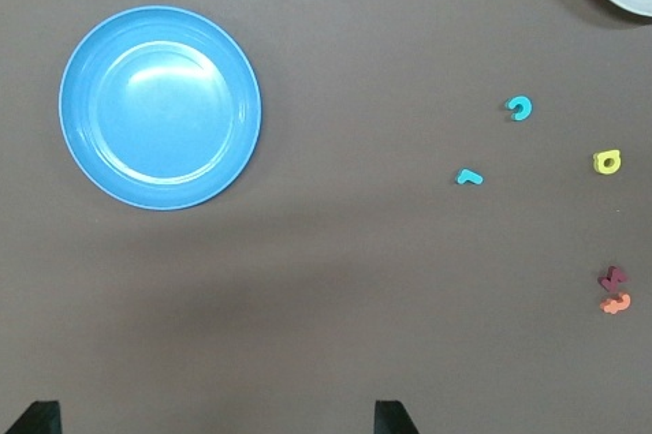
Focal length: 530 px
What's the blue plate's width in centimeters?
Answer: 19.7 cm
